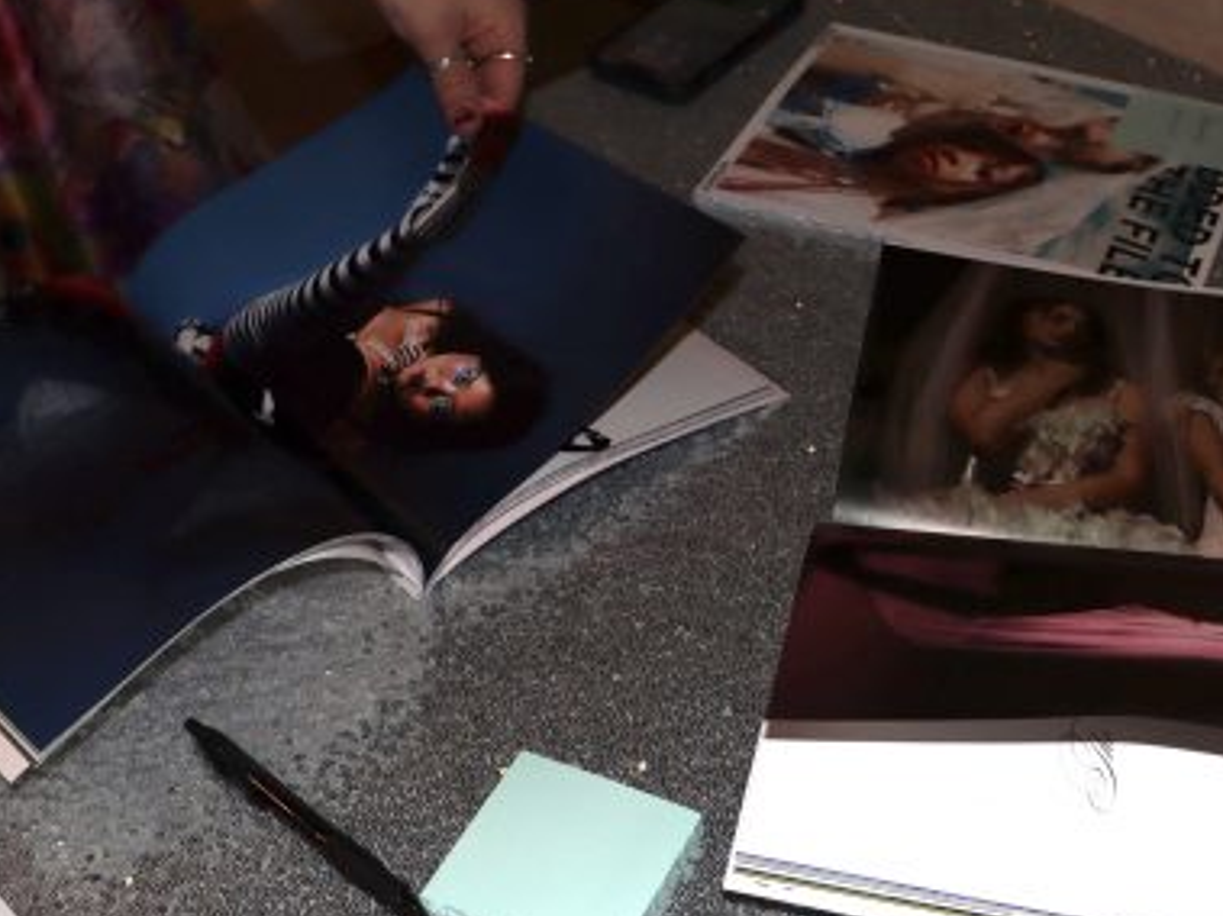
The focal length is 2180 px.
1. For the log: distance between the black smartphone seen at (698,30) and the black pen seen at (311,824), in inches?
about 22.9 in
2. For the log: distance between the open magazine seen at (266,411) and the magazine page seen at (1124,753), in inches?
about 14.6 in
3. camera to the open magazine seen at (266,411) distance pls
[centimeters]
about 89.0 cm
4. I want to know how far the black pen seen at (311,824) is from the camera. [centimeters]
about 78.5 cm
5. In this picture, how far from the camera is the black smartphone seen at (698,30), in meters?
about 1.217 m
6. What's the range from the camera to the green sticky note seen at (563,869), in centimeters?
about 77.1 cm
